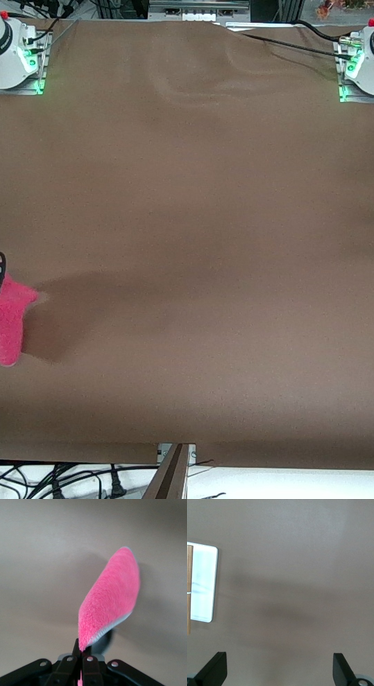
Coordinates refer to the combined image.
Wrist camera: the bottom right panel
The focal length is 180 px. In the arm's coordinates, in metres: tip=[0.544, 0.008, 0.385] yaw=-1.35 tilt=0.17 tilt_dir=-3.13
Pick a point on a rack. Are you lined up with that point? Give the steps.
Rack: at (189, 588)
Spot straight below the gripper: (292, 577)
Gap right in the image ≈ -0.258 m
Gap up in the image ≈ -0.006 m
Image right, in the arm's axes = (cos(yaw), sin(yaw)) = (cos(-1.35), sin(-1.35)) = (0.219, -0.976)
Image up, in the arm's axes = (-sin(yaw), cos(yaw)) = (0.976, 0.219)
Move = gap right · image right + gap up · image up = -0.258 · (0.219, -0.976) + (-0.006) · (0.976, 0.219) = (-0.062, 0.250) m
Target = tip + move = (0.544, 0.008) + (-0.062, 0.250) = (0.482, 0.258) m
Distance to move = √((-0.062)² + 0.250²) = 0.258 m
Lined up (within 0.02 m)? 0.258 ≥ 0.02, so no
